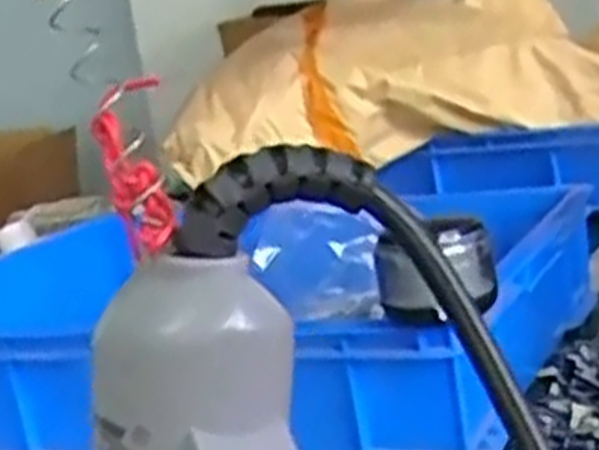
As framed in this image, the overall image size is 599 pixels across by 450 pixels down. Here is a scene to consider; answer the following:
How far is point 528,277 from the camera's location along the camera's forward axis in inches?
33.65

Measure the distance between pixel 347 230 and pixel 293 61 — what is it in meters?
0.616

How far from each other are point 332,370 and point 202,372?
583mm

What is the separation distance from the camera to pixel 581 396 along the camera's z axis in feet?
2.731

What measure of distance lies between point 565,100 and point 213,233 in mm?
1334

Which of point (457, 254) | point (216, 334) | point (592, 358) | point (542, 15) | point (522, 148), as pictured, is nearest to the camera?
point (216, 334)

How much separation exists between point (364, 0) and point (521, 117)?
0.937 ft

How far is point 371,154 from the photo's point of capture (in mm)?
1497

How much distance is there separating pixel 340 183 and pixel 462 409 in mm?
566

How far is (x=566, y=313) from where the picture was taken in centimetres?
95.5

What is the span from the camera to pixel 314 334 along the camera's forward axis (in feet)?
2.445

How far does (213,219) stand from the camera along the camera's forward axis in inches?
6.89

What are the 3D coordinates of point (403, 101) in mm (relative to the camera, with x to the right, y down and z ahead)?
(139, -164, 1447)

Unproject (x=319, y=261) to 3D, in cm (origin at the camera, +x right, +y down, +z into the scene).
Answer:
(1.6, 3.0, 87.3)

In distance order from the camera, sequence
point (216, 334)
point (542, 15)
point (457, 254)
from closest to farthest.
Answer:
point (216, 334), point (457, 254), point (542, 15)

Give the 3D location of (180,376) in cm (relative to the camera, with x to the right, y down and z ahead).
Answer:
(-1.8, 2.3, 17.0)

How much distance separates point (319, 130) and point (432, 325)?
29.86 inches

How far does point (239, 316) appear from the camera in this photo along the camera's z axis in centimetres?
17.5

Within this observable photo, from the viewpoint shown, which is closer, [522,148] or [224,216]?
[224,216]

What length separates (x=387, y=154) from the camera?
4.837ft

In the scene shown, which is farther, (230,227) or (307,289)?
(307,289)

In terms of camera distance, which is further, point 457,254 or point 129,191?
point 457,254

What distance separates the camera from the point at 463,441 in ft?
2.376
